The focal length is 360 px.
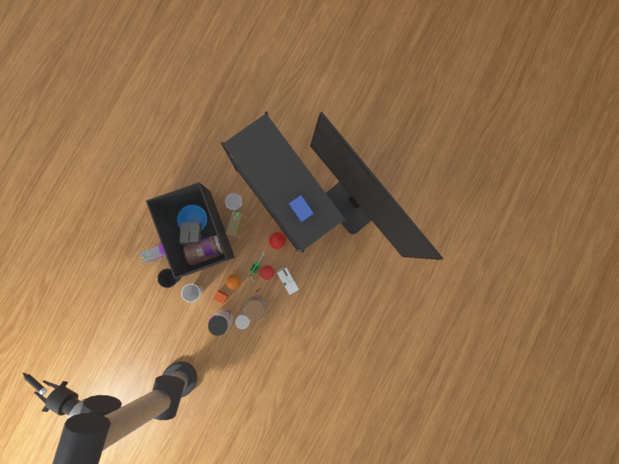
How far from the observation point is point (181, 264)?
1434mm

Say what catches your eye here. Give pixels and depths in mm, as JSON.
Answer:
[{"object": "box", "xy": [287, 280], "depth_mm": 1381}, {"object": "bowl", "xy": [192, 215], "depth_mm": 1524}, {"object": "cup", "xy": [233, 202], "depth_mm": 1543}, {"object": "block", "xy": [301, 208], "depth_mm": 1128}]

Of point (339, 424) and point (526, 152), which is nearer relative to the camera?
point (339, 424)

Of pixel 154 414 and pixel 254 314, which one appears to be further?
pixel 254 314

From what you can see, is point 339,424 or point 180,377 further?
point 339,424

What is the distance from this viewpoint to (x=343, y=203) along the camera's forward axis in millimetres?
1576

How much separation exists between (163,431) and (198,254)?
74.0 cm

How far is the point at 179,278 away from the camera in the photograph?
1.465 m

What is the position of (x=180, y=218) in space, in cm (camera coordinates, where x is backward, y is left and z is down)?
(-150.2, 53.3, -5.6)

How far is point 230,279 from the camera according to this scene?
1479mm

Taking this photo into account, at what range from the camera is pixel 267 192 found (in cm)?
115.2

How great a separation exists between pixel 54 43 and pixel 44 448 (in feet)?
5.410

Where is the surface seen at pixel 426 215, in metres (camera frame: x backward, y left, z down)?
(-1.615, -0.521, -0.074)

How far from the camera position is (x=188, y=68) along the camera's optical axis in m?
1.557

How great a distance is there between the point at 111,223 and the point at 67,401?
0.685 metres

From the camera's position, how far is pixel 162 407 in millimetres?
1214

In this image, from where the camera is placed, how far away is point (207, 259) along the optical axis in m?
1.470

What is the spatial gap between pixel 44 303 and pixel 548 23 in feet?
8.339
